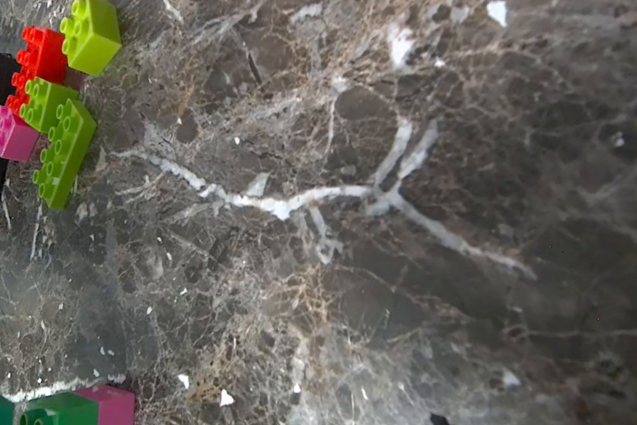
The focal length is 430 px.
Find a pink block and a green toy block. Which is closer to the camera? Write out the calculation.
Pink block: pixel (13, 134), depth: about 32.8 cm
Green toy block: pixel (90, 30), depth: about 25.8 cm
Compare the depths: 25.8 < 32.8
Closer to the camera: green toy block
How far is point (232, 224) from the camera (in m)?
0.189
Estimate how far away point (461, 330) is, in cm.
12.4
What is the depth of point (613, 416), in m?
0.100
